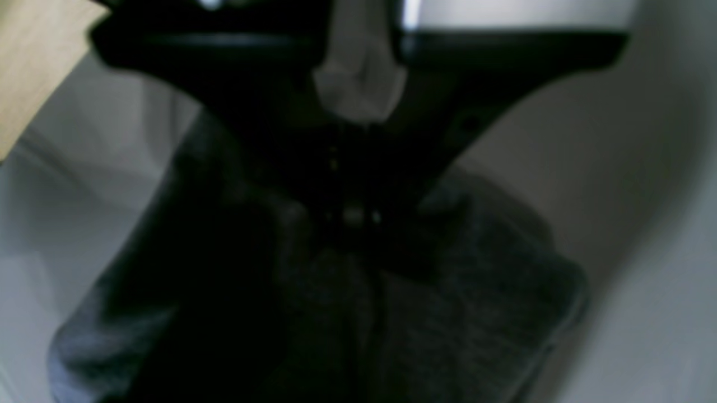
Measured from the camera, point (x=556, y=117) is 0.12 m away.
Point (x=660, y=297) and point (x=556, y=117) sit about 0.08 m from each other.
The scene depth at point (x=632, y=261) is 0.12 m.
Relative to the camera, point (x=107, y=104) sits at a depth of 0.13 m.
The photo places point (x=145, y=200) at a depth of 0.13 m.
The direct distance between point (x=107, y=104) and point (x=632, y=261) works out to 0.23 m.
The vector from point (x=592, y=330) to point (x=141, y=204) has a length of 0.20 m.
In this image, the depth of point (x=141, y=204) is roughly 0.13 m.
